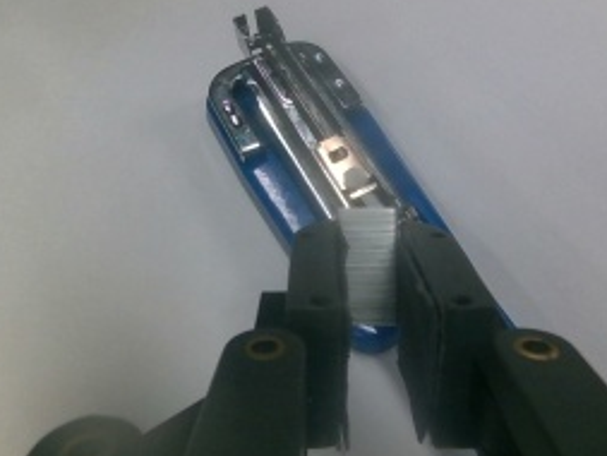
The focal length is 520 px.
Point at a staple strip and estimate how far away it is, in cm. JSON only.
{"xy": [365, 260], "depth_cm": 9.7}
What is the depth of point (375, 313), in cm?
9.6
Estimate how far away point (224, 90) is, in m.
0.212
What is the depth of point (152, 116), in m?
0.230
